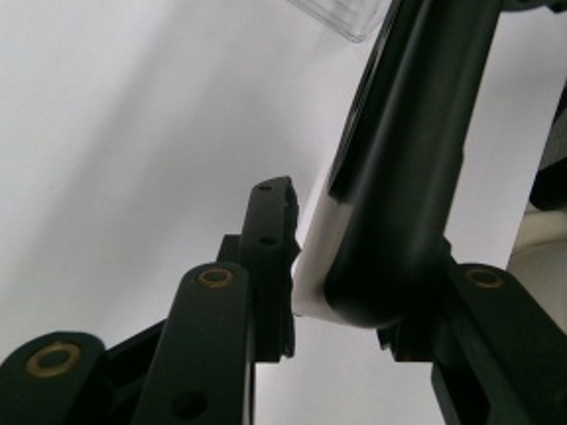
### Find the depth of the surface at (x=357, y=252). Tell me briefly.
Somewhere near 74 mm.

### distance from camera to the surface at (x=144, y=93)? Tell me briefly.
About 226 mm.

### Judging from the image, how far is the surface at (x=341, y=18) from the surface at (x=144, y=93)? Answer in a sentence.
It's about 127 mm.

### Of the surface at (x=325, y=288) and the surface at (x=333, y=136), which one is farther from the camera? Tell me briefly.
The surface at (x=333, y=136).

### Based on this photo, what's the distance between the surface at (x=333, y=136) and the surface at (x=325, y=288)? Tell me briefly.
Roughly 186 mm.

